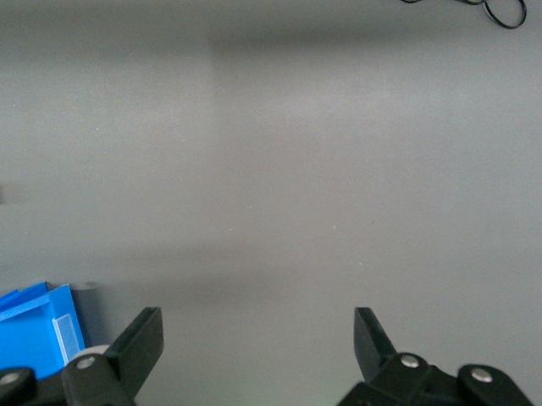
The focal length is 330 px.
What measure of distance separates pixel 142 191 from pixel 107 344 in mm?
309

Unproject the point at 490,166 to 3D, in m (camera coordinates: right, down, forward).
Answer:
(0.388, -0.068, 0.579)

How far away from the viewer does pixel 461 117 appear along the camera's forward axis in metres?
0.57

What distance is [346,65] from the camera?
55.4 cm

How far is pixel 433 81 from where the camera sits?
1.829 ft

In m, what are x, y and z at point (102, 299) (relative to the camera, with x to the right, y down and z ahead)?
(-0.325, 0.182, 0.620)

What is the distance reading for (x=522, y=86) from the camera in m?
0.56

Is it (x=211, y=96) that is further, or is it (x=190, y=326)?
(x=190, y=326)

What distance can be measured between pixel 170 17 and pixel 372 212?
485 mm

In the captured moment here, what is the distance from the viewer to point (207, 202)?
23.37 inches

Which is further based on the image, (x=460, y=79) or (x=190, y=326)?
(x=190, y=326)

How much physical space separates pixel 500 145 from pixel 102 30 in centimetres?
71.7

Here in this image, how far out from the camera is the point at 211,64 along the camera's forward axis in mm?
556

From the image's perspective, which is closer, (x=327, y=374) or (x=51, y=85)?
(x=51, y=85)

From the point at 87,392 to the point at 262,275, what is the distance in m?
0.53

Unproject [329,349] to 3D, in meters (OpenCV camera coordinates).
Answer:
(0.110, 0.282, 0.631)

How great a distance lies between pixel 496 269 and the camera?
2.002ft

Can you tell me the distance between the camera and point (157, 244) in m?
0.60

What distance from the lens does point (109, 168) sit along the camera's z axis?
58.5 cm

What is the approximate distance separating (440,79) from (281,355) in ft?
1.90

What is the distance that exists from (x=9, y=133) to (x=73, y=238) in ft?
0.70
